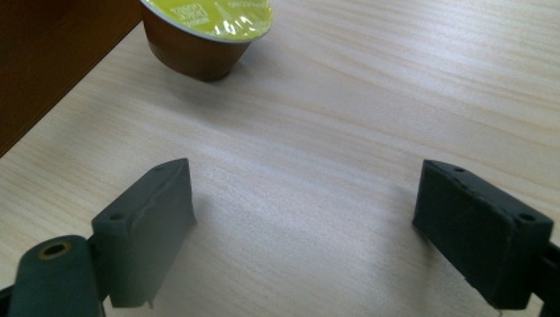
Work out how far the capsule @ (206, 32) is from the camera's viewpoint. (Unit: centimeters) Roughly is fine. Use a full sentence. The camera is separated from the capsule @ (206, 32) by 10 centimeters.
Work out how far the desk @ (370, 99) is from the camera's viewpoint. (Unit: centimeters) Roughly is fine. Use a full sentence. The camera is separated from the desk @ (370, 99) by 13 centimeters.
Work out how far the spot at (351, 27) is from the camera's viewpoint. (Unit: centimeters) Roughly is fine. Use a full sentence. The camera is separated from the spot at (351, 27) by 15 centimeters.
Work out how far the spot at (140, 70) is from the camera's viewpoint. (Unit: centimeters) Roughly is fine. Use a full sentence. The camera is separated from the spot at (140, 70) by 13 centimeters.
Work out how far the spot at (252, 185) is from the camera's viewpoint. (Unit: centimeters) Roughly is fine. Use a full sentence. The camera is separated from the spot at (252, 185) by 11 centimeters.
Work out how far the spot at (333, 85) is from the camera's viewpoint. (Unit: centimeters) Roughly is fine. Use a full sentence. The camera is separated from the spot at (333, 85) by 13 centimeters.
